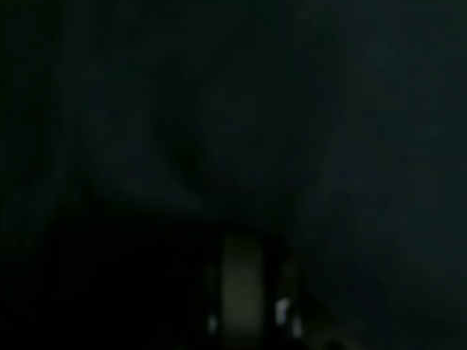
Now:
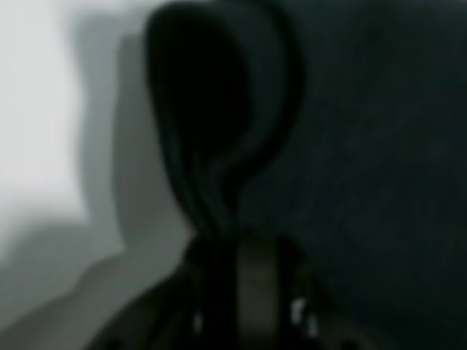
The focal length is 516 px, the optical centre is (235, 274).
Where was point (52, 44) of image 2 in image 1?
out of view
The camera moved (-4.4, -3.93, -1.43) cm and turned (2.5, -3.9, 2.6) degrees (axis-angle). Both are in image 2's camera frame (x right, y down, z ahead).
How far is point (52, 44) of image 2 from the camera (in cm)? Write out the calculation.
In image 1: out of view, so can't triangulate
Depth ≈ 11.0 cm
